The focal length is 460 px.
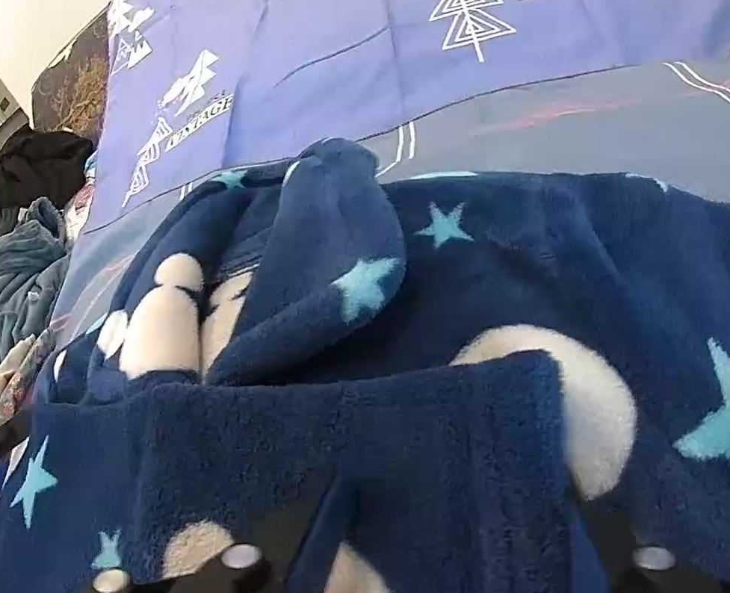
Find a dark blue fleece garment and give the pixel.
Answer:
(520,342)

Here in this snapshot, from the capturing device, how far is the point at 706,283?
0.11 meters

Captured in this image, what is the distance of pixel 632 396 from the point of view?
105 millimetres

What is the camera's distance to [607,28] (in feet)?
1.33

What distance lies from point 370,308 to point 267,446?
2.28 inches

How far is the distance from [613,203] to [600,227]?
1.4 cm

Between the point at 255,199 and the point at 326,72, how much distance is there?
348 mm

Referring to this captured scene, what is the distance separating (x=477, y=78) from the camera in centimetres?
45.5

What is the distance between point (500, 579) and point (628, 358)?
0.07 metres

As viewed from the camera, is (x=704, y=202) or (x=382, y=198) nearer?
(x=704, y=202)

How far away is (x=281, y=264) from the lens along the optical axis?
0.20 meters

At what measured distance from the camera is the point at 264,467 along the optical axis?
0.387ft

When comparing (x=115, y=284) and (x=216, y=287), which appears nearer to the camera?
(x=216, y=287)

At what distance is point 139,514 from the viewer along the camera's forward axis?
4.92 inches

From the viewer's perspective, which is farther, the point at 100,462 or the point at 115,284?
the point at 115,284

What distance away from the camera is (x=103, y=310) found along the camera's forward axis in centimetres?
40.1

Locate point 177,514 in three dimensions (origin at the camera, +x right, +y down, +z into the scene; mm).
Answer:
(-60, 63, 120)

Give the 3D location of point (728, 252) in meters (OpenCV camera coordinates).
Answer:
(0.118, -0.019, 0.116)
